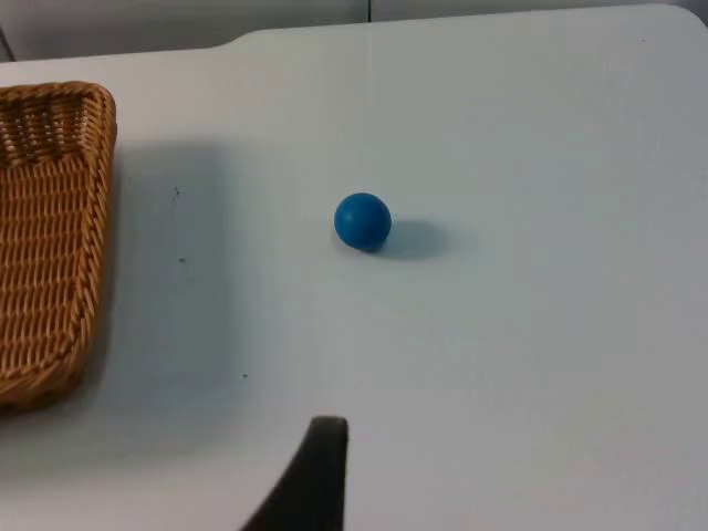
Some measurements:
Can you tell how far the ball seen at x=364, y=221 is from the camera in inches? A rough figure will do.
20

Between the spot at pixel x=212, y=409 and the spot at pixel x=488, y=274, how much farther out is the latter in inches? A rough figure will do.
3

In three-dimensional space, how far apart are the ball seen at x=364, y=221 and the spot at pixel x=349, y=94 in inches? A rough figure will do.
8

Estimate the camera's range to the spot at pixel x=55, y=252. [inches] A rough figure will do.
20

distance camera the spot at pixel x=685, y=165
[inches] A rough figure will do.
23

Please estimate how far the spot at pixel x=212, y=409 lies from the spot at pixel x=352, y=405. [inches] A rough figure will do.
4

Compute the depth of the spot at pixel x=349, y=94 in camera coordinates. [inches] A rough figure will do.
26

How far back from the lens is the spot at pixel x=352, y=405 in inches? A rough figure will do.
17

